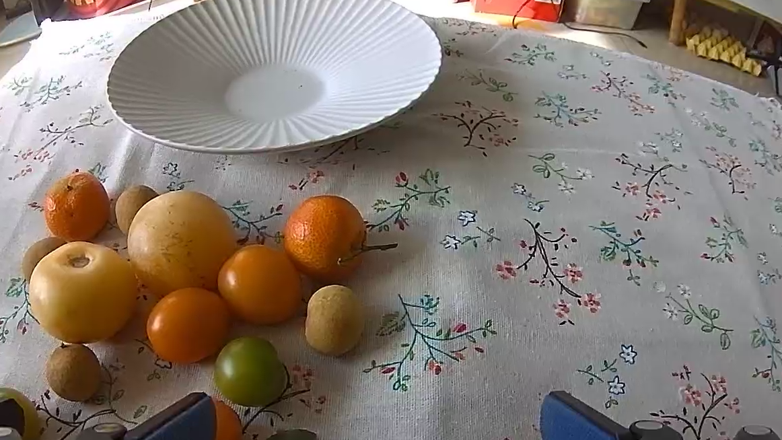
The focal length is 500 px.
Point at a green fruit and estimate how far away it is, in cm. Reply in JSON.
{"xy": [249, 371], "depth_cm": 17.8}
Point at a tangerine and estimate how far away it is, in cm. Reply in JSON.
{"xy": [256, 280], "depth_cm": 19.7}
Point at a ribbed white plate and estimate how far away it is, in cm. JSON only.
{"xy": [264, 67], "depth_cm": 32.1}
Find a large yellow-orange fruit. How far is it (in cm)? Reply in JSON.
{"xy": [182, 237], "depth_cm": 19.3}
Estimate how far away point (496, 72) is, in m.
0.338
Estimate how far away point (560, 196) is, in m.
0.264
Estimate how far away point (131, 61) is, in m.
0.274
